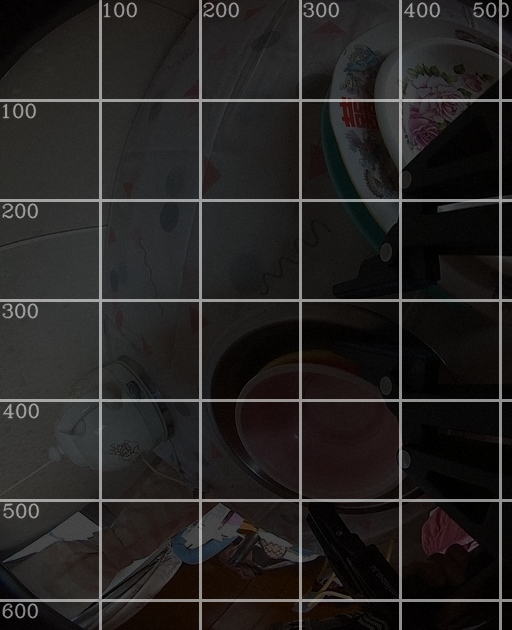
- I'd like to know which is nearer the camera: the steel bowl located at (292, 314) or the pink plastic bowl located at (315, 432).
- the steel bowl
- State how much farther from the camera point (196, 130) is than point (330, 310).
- 5.3 cm
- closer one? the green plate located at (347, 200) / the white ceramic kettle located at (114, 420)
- the green plate
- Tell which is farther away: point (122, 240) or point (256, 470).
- point (122, 240)
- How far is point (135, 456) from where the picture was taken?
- 25.6 cm
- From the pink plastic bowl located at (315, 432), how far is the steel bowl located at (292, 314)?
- 11.0 cm
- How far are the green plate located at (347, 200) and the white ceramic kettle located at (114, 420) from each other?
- 33.2 cm
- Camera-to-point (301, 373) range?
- 16.3 cm
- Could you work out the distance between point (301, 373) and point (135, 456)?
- 27.7 cm
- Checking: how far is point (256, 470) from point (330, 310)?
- 15.3 cm
